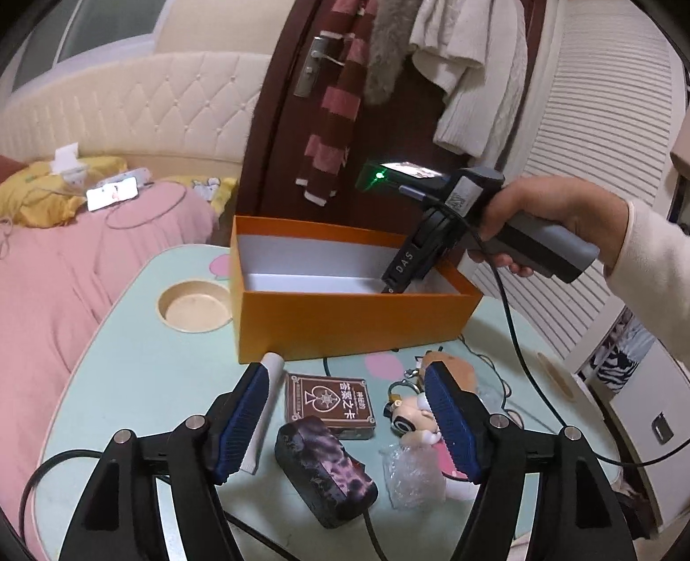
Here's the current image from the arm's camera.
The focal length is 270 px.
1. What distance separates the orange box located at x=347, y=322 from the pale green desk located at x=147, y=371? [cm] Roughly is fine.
15 cm
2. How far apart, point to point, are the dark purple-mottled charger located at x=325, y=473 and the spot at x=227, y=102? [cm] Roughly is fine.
82 cm
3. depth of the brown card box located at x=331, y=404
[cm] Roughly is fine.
15 cm
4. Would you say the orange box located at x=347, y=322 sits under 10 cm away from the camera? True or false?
false
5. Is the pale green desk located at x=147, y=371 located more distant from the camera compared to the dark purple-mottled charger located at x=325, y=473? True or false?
true
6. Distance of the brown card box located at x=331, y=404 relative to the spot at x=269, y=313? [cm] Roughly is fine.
7 cm
